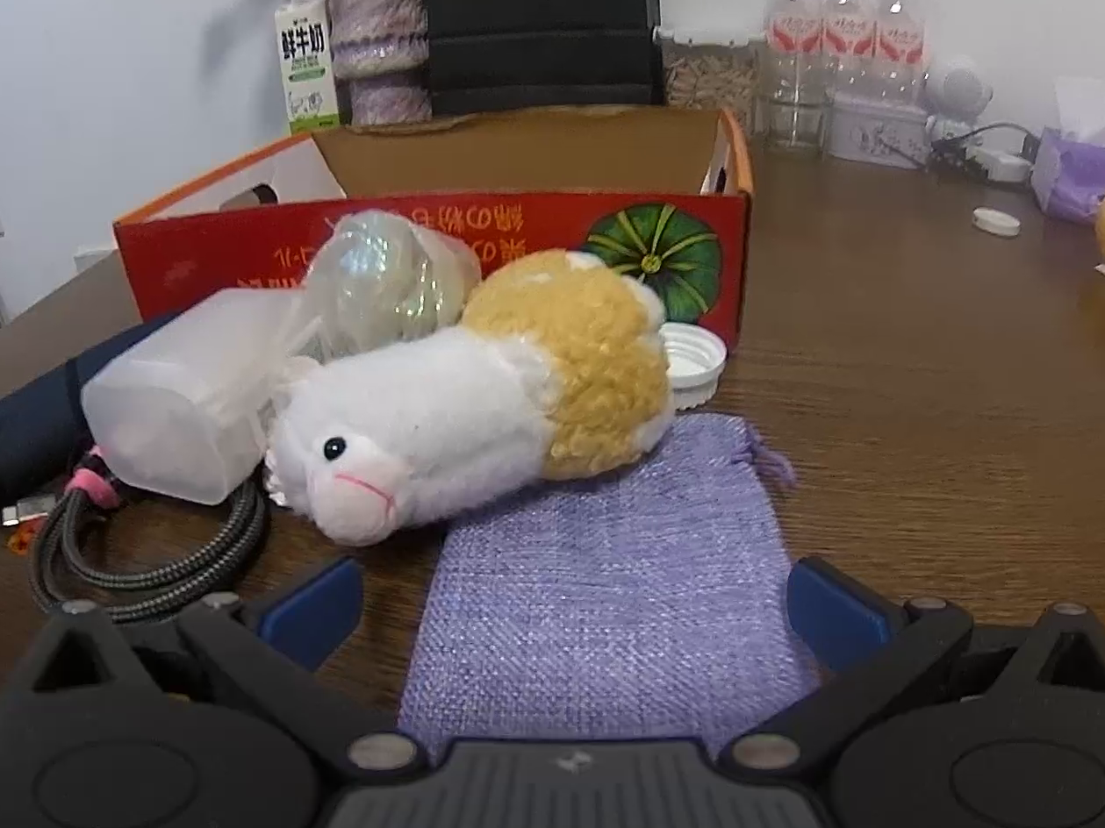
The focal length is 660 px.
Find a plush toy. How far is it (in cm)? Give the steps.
Pixel: (548, 380)
Edges: (268, 455), (658, 335)
Size in pixels = √((658 − 268)² + (455 − 335)²) = 408 px
True size ≈ 11.8 cm
Depth = focal length × true size / size in pixels = 660 × 11.8 / 408 = 19.1 cm
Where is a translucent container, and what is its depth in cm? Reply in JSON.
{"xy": [178, 411], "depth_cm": 17.7}
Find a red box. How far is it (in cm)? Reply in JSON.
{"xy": [631, 162], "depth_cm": 45.8}
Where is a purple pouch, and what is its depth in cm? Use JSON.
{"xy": [1070, 178], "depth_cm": 45.2}
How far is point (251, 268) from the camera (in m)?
0.29
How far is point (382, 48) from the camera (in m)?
0.67
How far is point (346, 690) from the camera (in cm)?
15.1
